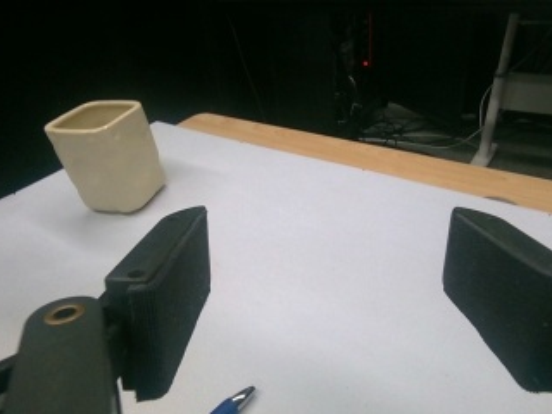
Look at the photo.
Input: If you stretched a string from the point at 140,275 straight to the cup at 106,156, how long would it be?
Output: Roughly 36.4 cm.
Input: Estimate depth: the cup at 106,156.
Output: Approximately 39.3 cm.
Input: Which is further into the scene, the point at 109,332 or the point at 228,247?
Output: I'd go with the point at 228,247.
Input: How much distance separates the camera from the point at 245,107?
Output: About 162.6 cm from the camera.
